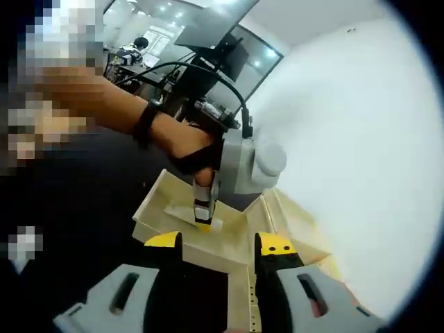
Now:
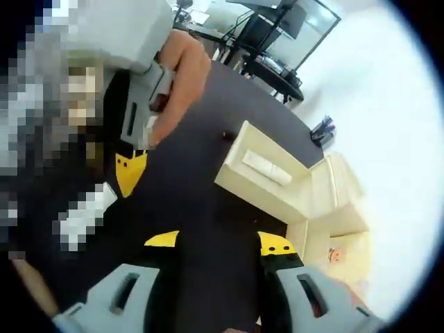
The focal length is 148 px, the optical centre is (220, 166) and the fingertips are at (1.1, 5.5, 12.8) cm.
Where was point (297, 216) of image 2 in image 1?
[234, 264]
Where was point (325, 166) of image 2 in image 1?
[260, 206]
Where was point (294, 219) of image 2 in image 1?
[232, 267]
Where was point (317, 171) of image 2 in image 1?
[252, 212]
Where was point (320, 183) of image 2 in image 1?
[256, 223]
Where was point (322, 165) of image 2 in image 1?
[256, 205]
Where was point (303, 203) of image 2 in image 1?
[240, 249]
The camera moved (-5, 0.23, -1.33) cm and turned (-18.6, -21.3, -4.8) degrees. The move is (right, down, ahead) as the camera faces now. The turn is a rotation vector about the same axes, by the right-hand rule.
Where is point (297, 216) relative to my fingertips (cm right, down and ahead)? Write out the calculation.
Match in image 1: (234, 264)
Lens distortion: too large to triangulate
Estimated depth: about 23.3 cm
Right of the camera: about 14.1 cm
Down from the camera: about 9.2 cm
From the fingertips = (right, down, depth) - fingertips = (14.1, 9.2, 23.3) - (1.1, 5.5, 12.8) = (13.0, 3.7, 10.5) cm
Would the fingertips close on that exact spot? no
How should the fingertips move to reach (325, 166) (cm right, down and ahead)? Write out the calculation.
Match in image 1: (260, 206)
Lens distortion: too large to triangulate
Estimated depth: about 25.4 cm
Right of the camera: about 22.3 cm
Down from the camera: about 0.1 cm
From the fingertips = (right, down, depth) - fingertips = (22.3, 0.1, 25.4) - (1.1, 5.5, 12.8) = (21.2, -5.4, 12.6) cm
Would the fingertips close on that exact spot? no
